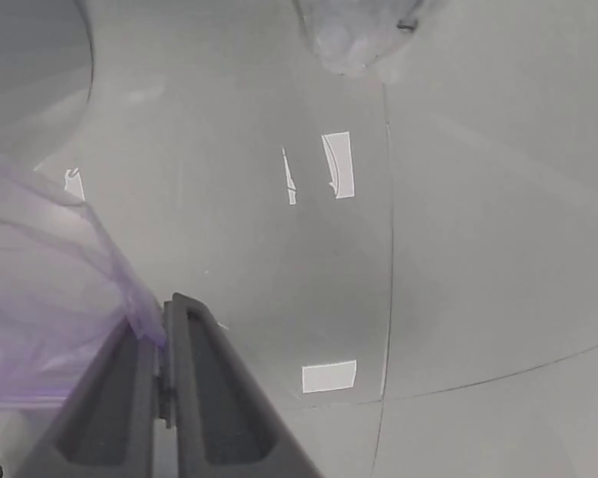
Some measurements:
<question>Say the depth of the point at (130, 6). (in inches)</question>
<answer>Estimated at 9.0 in.</answer>
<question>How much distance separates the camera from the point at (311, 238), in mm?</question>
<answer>328 mm or so.</answer>
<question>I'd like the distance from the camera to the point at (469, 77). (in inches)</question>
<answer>It's about 10.9 in away.</answer>
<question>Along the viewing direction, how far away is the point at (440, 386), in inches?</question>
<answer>The depth is 16.8 in.</answer>
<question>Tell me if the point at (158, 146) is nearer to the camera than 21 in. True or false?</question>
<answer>true</answer>
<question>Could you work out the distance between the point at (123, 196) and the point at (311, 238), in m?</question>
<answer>0.153 m or so.</answer>
